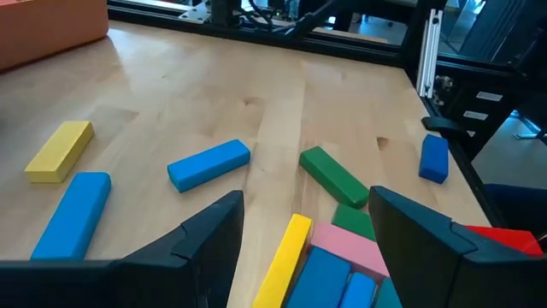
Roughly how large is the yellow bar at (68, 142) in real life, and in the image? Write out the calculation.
Actual size ≈ 7.1 cm
Opposite edges: (38, 181), (86, 121)
Size in pixels = sqrt((86 - 38)^2 + (181 - 121)^2) = 77 px
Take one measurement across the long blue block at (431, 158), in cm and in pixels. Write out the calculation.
Actual size ≈ 2.7 cm
Opposite edges: (421, 157), (447, 160)
Size in pixels = sqrt((447 - 421)^2 + (160 - 157)^2) = 26 px
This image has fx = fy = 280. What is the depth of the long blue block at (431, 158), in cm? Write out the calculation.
Depth = focal length * actual size / size in pixels = 280 * 2.7 / 26 = 29.1 cm
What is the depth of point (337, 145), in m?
0.315
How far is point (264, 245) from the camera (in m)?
0.209
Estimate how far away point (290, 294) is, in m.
0.169
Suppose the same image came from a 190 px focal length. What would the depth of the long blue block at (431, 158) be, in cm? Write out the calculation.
Depth = focal length * actual size / size in pixels = 190 * 2.7 / 26 = 19.7 cm
